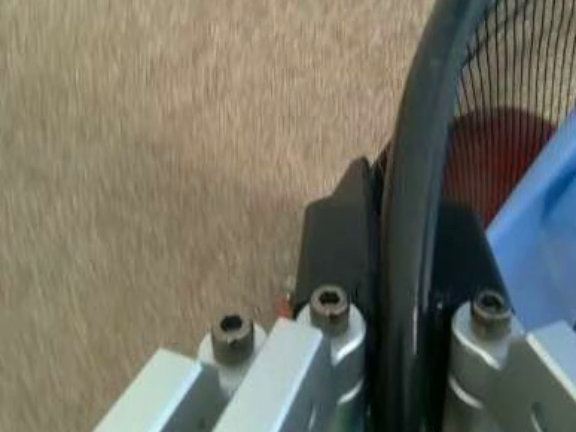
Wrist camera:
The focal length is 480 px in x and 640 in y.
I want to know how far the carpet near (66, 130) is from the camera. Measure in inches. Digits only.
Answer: 12.9
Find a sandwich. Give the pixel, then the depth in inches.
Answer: not in this picture
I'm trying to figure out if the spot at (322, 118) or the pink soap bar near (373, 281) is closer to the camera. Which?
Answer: not in view
